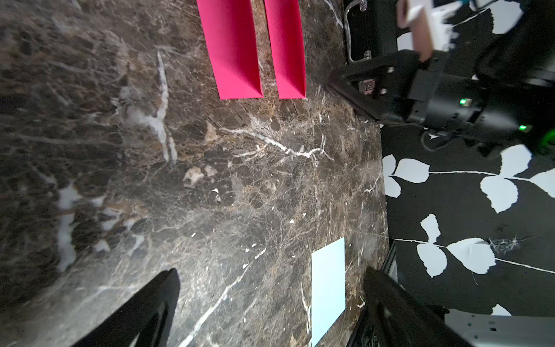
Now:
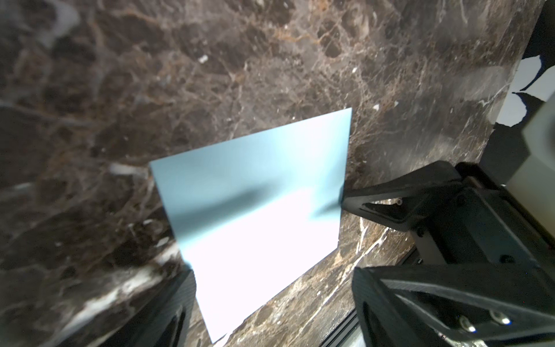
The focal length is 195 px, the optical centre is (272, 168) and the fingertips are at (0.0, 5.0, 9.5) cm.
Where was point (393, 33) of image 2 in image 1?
[290, 183]
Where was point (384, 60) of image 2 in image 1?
[289, 196]
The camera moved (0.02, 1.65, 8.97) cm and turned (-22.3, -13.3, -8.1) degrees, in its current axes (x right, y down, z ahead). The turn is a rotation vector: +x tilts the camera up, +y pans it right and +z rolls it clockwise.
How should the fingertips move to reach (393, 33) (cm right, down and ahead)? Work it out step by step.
Same point in image 1: (290, 183)
Lens distortion: small, but non-square pixels can throw off triangulation
Depth by eye: about 12.7 cm
Right of the camera: about 7.9 cm
Down from the camera: about -8.3 cm
Offset = (right, down, depth) - fingertips = (7.9, -8.3, 12.7) - (0.0, 5.0, 9.5) = (7.9, -13.3, 3.2) cm
Between the fingers? no
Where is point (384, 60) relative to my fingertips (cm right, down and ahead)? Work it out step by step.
Same point in image 1: (289, 196)
Lens distortion: small, but non-square pixels can throw off triangulation
Depth by eye: about 13.1 cm
Right of the camera: about 7.6 cm
Down from the camera: about -6.8 cm
Offset = (right, down, depth) - fingertips = (7.6, -6.8, 13.1) - (0.0, 5.0, 9.5) = (7.6, -11.8, 3.6) cm
Between the fingers? no
